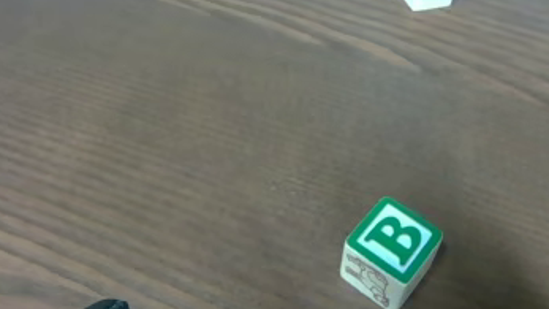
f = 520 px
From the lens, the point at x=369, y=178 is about 25 cm away.
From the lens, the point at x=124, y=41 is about 32 cm away.
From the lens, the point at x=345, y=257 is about 21 cm away.
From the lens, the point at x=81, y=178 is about 26 cm away.
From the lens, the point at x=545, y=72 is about 30 cm away.
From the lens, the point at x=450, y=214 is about 24 cm away.
